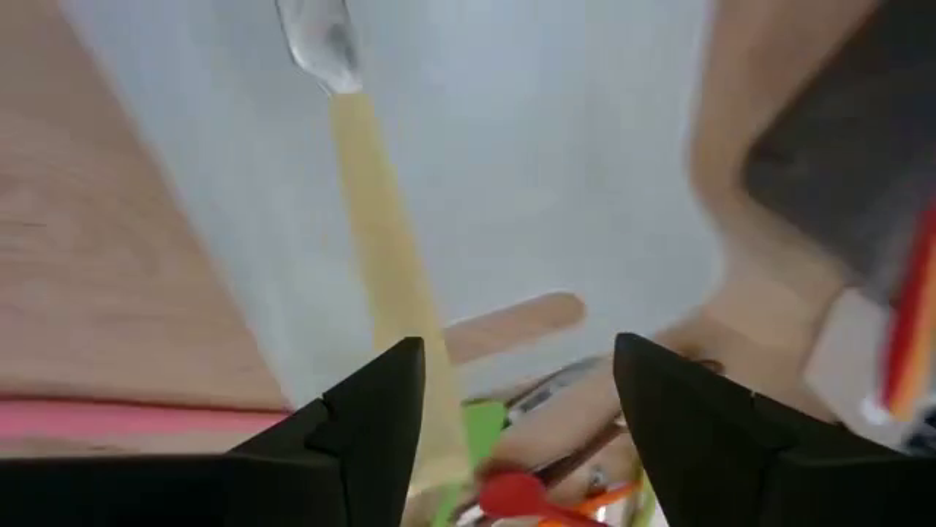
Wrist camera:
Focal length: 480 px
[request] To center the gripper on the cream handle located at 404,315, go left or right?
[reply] left
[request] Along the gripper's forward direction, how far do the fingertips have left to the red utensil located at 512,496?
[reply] 164 mm
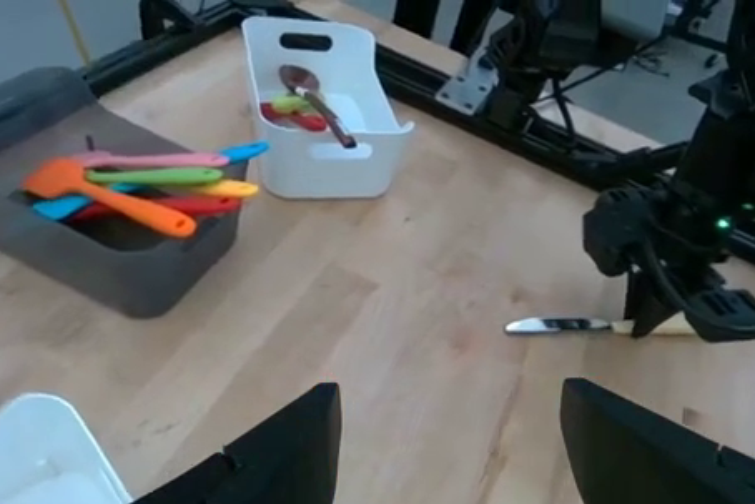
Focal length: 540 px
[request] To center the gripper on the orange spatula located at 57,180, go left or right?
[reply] left
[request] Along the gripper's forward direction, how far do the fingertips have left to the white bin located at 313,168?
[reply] 399 mm
